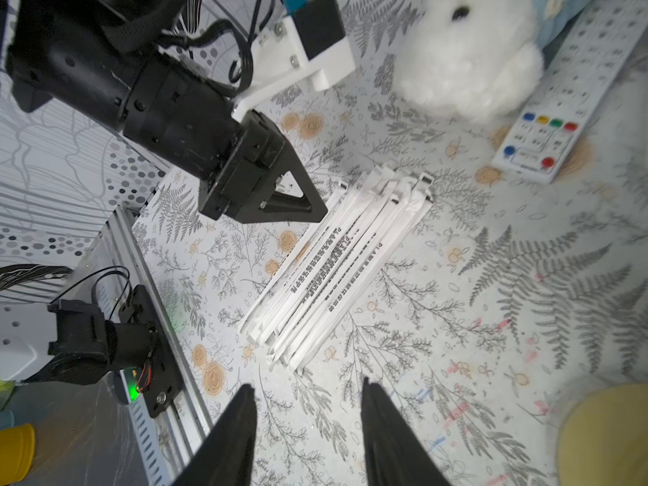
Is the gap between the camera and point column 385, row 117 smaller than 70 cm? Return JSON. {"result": true}
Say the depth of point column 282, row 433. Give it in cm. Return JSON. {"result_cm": 30.4}
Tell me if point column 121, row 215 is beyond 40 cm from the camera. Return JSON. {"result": true}
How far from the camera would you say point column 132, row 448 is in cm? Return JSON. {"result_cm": 38.9}
